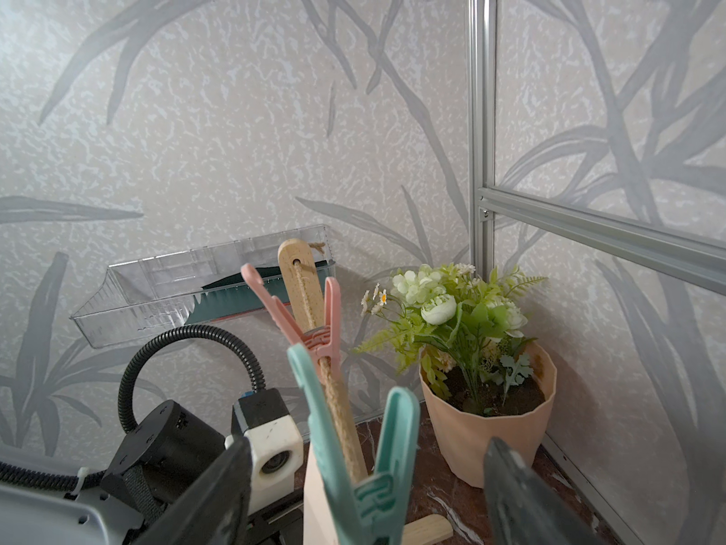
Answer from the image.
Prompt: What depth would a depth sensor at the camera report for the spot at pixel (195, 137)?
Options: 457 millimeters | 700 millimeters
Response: 457 millimeters

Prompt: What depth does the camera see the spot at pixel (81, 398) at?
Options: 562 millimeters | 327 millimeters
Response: 562 millimeters

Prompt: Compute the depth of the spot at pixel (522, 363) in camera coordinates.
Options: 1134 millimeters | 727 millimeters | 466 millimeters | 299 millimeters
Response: 466 millimeters

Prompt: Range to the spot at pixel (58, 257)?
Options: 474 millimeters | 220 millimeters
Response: 474 millimeters

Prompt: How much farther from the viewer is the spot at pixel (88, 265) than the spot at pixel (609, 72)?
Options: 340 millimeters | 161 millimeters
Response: 161 millimeters

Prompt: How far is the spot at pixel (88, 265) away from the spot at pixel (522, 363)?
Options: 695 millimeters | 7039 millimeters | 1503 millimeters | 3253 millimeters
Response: 695 millimeters

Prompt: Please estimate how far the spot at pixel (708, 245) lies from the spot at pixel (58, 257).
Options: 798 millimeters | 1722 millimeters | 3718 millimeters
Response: 798 millimeters

